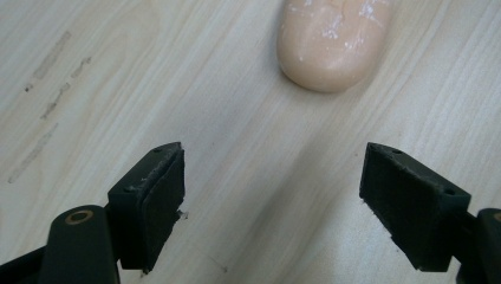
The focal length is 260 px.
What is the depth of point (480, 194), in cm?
13.6
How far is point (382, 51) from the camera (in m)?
0.15
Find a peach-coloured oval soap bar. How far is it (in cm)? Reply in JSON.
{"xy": [332, 30], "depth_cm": 13.0}
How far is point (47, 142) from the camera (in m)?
0.17
